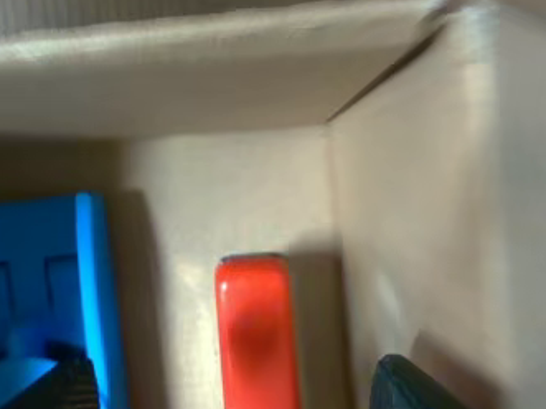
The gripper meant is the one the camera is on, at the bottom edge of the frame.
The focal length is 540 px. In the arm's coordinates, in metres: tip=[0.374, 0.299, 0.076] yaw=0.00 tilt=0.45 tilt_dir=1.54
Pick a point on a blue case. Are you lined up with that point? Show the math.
Blue case: at (17, 279)
Going straight down, the gripper lands at: (228, 336)
Offset right in the image ≈ -0.064 m
Offset up in the image ≈ 0.012 m
Image right, in the arm's axes = (cos(yaw), sin(yaw)) = (cos(0.00), sin(0.00)) = (1.000, 0.000)
Image up, in the arm's axes = (-sin(yaw), cos(yaw)) = (0.000, 1.000)
Move = offset right × image right + offset up × image up = -0.064 × (1.000, 0.000) + 0.012 × (0.000, 1.000) = (-0.064, 0.012) m
Target = tip + move = (0.374, 0.299) + (-0.064, 0.012) = (0.310, 0.311) m
Length of the move = √((-0.064)² + 0.012²) = 0.065 m
Lined up (within 0.02 m)? 0.065 ≥ 0.02, so no
